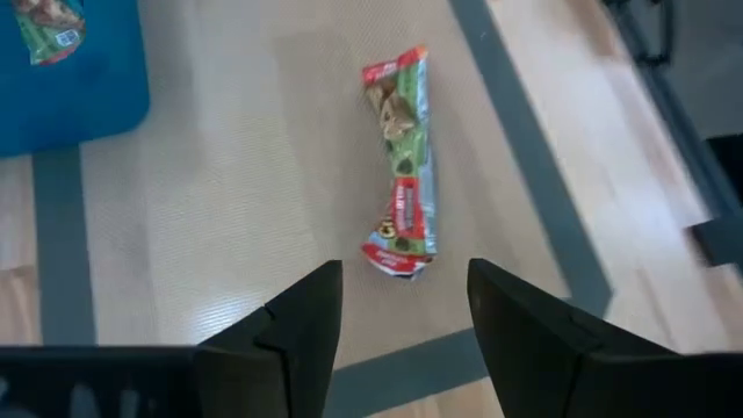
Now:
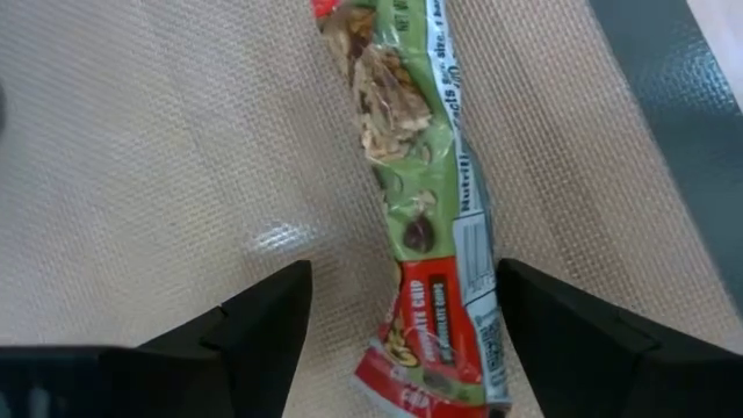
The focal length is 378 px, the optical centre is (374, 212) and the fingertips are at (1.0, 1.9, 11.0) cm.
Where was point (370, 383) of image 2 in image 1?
[370, 255]
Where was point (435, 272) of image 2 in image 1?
[409, 183]
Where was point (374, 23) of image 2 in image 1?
[395, 86]
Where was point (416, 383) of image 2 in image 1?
[391, 250]
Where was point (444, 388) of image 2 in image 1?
[405, 247]
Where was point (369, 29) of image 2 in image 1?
[393, 88]
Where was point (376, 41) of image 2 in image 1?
[395, 92]
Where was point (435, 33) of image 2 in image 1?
[420, 94]
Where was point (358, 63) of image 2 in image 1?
[386, 100]
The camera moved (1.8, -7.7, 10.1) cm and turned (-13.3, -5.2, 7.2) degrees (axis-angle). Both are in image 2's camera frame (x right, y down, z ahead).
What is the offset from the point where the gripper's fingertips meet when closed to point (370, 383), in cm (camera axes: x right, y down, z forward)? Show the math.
In image 1: (370, 255)
Lens distortion: small
Corrected for the turn = (370, 255) rotated by (13.3, 5.2, -7.2) degrees = (404, 165)
Shift in y = 165 - 383 = -218 px
Pixels from centre = 165 - 212 = -47 px
Depth = (focal length * move down - pixels from centre * move ahead) / shift = (378 * (-7.7) - (-47) * 10.1) / (-218) = (-2910.6 - (-474.7)) / (-218) = -2435.9 / (-218) = 11.2 cm
Right of the camera = (x - centre x) * depth / focal length = (370 - 374) * 11.2 / 378 = -0.1 cm
Down from the camera = (y - centre y) * depth / focal length = (383 - 212) * 11.2 / 378 = 5.1 cm
Offset = (right, down, depth) - fingertips = (-0.1, 5.1, 11.2) - (1.0, 1.9, 11.0) = (-1.1, 3.2, 0.2) cm
If I closed now, would that point be between the fingertips? no
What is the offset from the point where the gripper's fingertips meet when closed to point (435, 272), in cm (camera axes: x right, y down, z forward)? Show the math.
In image 1: (409, 183)
Lens distortion: small
Corrected for the turn = (409, 183) rotated by (13.3, 5.2, -7.2) degrees = (437, 84)
Shift in y = 84 - 272 = -188 px
Pixels from centre = 84 - 212 = -128 px
Depth = (focal length * move down - pixels from centre * move ahead) / shift = (378 * (-7.7) - (-128) * 10.1) / (-188) = (-2910.6 - (-1292.8)) / (-188) = -1617.8 / (-188) = 8.6 cm
Right of the camera = (x - centre x) * depth / focal length = (435 - 374) * 8.6 / 378 = 1.4 cm
Down from the camera = (y - centre y) * depth / focal length = (272 - 212) * 8.6 / 378 = 1.4 cm
Offset = (right, down, depth) - fingertips = (1.4, 1.4, 8.6) - (1.0, 1.9, 11.0) = (0.4, -0.5, -2.4) cm
If I closed now, would that point be between the fingertips? maybe
